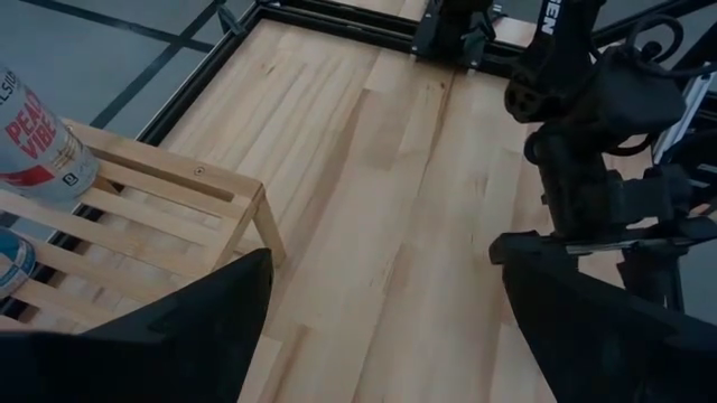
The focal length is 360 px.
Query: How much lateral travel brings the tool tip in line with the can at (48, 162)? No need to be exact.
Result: Left 24 cm.
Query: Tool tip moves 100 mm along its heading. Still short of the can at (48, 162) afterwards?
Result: Yes.
